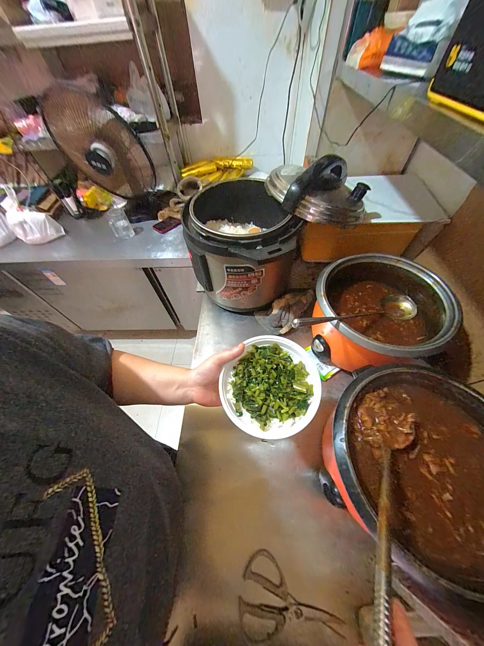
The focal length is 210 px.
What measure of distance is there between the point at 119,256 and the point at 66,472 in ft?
3.186

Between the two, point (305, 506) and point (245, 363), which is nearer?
point (245, 363)

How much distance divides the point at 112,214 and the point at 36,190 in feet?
1.647

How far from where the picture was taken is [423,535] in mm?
297

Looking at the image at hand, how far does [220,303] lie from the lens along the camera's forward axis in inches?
28.88

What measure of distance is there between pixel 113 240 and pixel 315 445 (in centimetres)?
120.1

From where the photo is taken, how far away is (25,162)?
0.983 metres

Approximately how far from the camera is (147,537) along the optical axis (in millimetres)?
247

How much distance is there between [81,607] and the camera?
166 mm

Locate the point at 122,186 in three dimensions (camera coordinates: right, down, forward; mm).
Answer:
(-621, -707, 1077)

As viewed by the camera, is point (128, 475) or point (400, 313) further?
point (400, 313)

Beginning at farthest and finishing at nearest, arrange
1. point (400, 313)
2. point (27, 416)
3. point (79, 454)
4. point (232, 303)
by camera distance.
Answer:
point (232, 303) > point (400, 313) > point (79, 454) > point (27, 416)

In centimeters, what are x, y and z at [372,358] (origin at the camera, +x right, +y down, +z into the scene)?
(29.9, 8.1, 47.6)

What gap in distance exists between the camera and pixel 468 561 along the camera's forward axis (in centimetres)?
28.1

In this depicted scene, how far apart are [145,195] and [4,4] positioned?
61.0 cm

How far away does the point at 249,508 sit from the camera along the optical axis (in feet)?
1.556

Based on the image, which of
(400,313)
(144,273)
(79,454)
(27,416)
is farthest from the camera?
(144,273)

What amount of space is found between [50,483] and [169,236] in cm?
101.4

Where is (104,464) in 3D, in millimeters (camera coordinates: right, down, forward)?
(-151, 155, 228)

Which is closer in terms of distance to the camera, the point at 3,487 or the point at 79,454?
the point at 3,487

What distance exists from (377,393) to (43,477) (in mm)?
486

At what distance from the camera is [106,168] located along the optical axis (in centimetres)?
83.7

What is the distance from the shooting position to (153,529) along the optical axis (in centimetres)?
26.1
